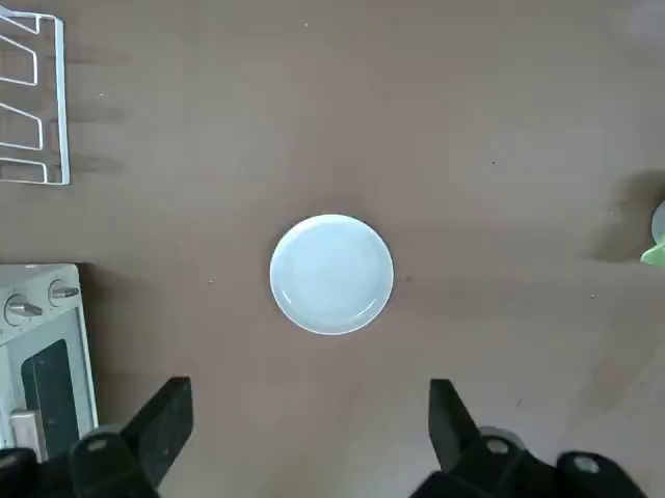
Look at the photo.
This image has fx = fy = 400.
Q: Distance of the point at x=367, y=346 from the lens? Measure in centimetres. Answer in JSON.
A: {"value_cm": 64.6}
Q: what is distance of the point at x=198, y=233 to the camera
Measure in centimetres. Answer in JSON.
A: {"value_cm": 61.2}
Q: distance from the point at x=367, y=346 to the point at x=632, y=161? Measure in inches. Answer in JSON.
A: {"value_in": 19.4}
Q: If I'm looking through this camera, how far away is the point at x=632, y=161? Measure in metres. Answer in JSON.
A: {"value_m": 0.602}
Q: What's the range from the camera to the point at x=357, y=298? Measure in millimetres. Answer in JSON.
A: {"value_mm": 621}
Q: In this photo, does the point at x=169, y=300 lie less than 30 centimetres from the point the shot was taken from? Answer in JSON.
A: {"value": false}
